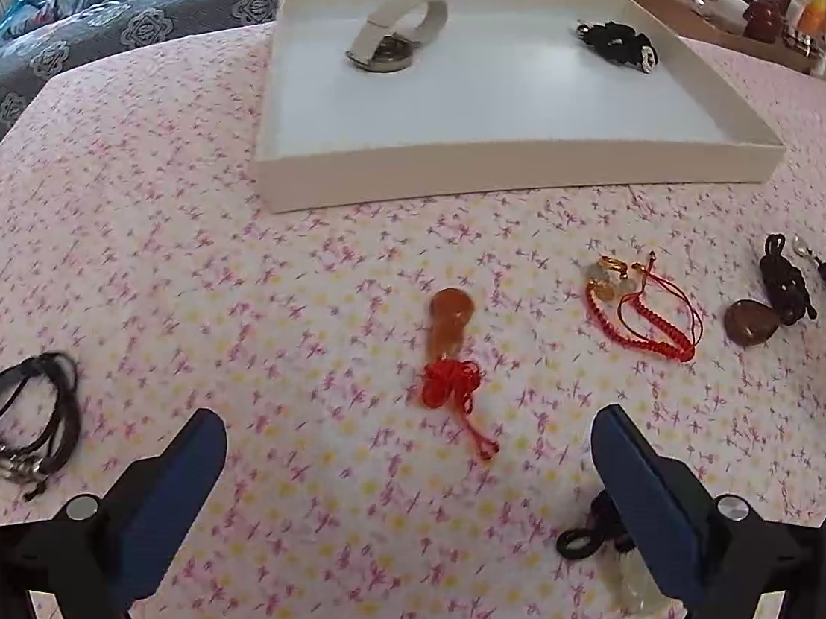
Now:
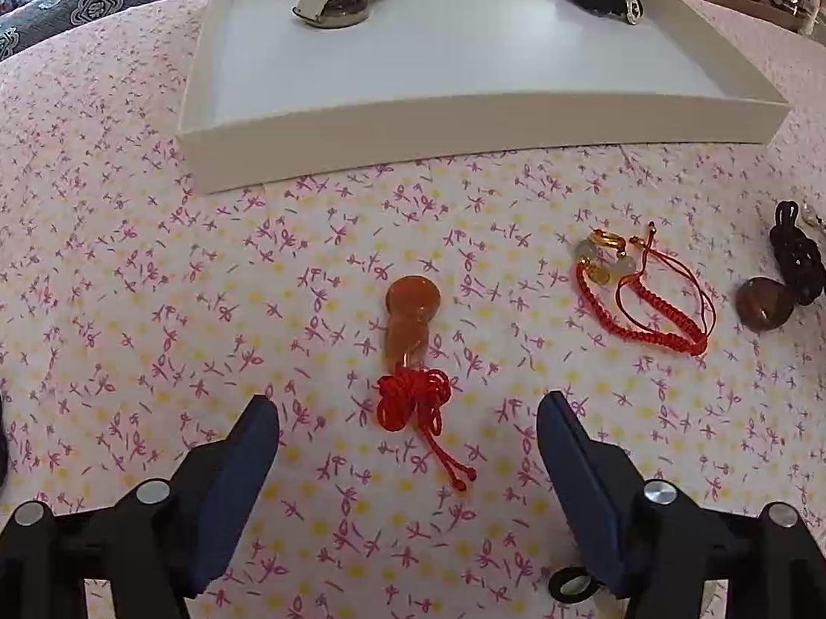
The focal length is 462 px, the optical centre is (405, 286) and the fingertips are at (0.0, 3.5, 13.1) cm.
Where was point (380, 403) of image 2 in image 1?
[424, 387]
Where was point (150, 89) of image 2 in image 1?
[217, 115]
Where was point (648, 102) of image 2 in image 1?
[654, 148]
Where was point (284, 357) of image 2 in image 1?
[345, 349]
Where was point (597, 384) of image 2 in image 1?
[600, 381]
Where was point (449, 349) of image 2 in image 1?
[479, 348]
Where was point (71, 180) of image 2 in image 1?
[145, 191]
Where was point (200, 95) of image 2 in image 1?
[270, 128]
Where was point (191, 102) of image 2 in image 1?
[263, 134]
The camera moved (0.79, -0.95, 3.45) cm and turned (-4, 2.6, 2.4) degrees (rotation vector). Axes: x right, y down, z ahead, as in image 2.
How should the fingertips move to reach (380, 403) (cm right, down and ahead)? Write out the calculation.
In image 1: (424, 387)
Lens distortion: small
With the camera's turn undone = (424, 387) rotated by (4, -2.6, -2.4) degrees = (406, 353)
Parallax in y = 353 − 403 = -50 px
Pixels from centre = 353 − 286 = 67 px
Depth = (focal length × move down − pixels from centre × move ahead) ÷ parallax = (462 × (-0.95) − 67 × 3.45) ÷ (-50) = (-438.9 − 231.15) ÷ (-50) = -670.05 ÷ (-50) = 13.4 cm
Right of the camera = (x − centre x) × depth ÷ focal length = (380 − 405) × 13.4 ÷ 462 = -0.7 cm
Down from the camera = (y − centre y) × depth ÷ focal length = (403 − 286) × 13.4 ÷ 462 = 3.4 cm
Offset = (right, down, depth) − fingertips = (-0.7, 3.4, 13.4) − (0.0, 3.5, 13.1) = (-0.7, -0.1, 0.3) cm
Would the fingertips close on that exact spot? yes
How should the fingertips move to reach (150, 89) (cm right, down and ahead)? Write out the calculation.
In image 1: (217, 115)
Lens distortion: too large to triangulate
Depth by eye ≈ 21.9 cm
Right of the camera ≈ -14.6 cm
Down from the camera ≈ -11.4 cm
Offset = (right, down, depth) − fingertips = (-14.6, -11.4, 21.9) − (0.0, 3.5, 13.1) = (-14.6, -14.9, 8.8) cm
Would the fingertips close on that exact spot? no
